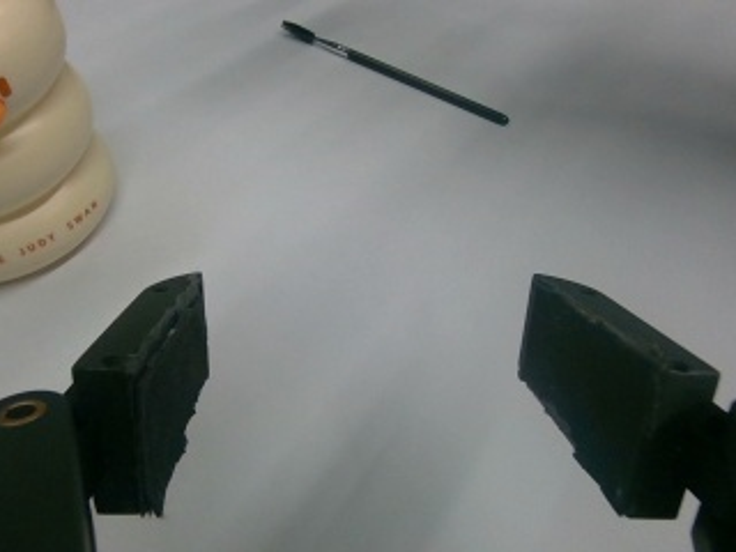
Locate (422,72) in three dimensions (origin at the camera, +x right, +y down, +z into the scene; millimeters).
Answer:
(35, -134, 333)

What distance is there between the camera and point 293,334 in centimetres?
20.1

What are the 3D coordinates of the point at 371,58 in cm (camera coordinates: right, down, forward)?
(0.2, -14.3, 32.8)

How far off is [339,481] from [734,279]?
0.689 ft

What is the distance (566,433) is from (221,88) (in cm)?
28.1

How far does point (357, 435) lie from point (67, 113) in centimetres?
16.3

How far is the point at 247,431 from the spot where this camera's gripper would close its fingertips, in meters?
0.089

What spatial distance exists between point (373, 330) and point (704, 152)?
23.9cm

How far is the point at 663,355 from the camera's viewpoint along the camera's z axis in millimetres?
76

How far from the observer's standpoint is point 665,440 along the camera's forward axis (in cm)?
7.5

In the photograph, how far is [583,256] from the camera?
0.247 metres

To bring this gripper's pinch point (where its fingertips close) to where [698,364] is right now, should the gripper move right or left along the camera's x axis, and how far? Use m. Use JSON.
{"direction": "right", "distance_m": 0.048}

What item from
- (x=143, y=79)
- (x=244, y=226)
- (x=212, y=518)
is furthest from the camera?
(x=143, y=79)

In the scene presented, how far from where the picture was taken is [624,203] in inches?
10.79

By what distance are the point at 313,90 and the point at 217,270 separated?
0.486 ft

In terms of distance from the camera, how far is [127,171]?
248 mm

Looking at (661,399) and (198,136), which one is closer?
(661,399)

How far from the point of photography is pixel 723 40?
401 mm

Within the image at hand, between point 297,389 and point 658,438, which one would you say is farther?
point 297,389

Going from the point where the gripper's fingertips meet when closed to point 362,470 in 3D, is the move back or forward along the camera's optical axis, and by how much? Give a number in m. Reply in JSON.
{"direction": "forward", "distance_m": 0.059}

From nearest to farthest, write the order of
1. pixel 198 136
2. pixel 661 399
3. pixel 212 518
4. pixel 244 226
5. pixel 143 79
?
1. pixel 661 399
2. pixel 212 518
3. pixel 244 226
4. pixel 198 136
5. pixel 143 79

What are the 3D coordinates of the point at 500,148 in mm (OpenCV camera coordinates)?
(74, -72, 291)

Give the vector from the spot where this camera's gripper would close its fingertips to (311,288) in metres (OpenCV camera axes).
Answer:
(-0.024, -0.002, 0.103)

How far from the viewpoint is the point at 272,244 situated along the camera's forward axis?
0.229 meters

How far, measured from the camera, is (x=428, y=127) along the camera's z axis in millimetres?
296

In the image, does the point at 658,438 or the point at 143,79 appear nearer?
the point at 658,438

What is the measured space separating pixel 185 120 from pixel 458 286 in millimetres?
179
